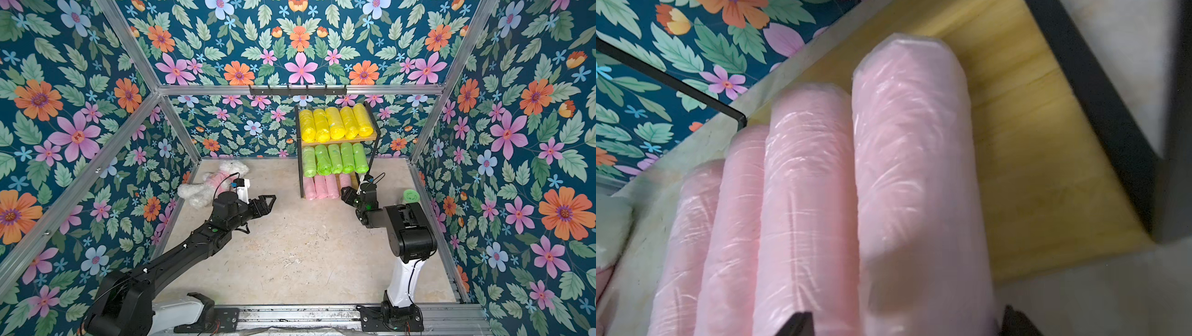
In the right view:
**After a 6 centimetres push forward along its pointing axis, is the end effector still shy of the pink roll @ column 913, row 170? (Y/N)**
N

